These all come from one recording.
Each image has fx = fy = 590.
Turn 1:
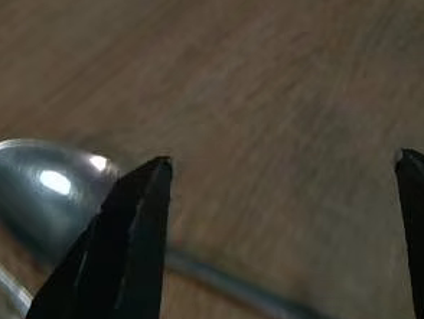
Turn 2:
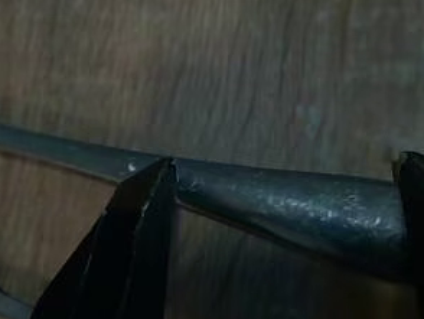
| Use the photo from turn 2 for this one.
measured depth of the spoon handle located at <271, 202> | 117 mm. |
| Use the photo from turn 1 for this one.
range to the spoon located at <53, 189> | 205 mm. |
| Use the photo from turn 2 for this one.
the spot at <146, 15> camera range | 136 mm. |
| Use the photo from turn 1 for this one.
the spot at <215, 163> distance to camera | 220 mm. |
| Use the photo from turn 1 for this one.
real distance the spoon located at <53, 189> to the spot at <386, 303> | 115 mm. |
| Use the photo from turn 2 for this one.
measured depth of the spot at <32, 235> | 132 mm. |
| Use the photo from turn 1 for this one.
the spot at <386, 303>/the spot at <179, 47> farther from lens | The spot at <179, 47>. |
